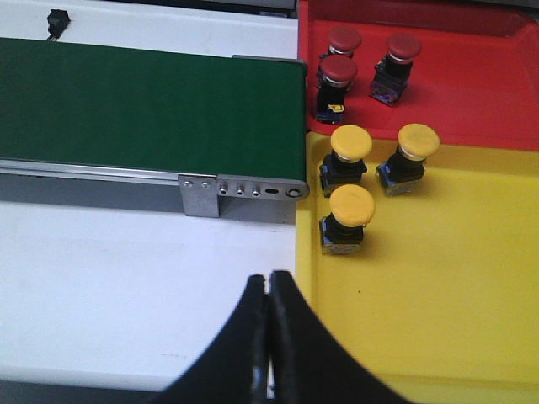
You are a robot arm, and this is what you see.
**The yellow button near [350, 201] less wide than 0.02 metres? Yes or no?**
No

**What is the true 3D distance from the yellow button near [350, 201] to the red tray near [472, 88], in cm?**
My estimate is 30.3 centimetres.

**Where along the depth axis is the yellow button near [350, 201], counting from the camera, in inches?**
About 13.3 inches.

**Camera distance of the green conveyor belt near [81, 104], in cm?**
It's roughly 38.5 centimetres from the lens.

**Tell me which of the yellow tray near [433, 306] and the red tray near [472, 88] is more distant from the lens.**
That's the red tray.

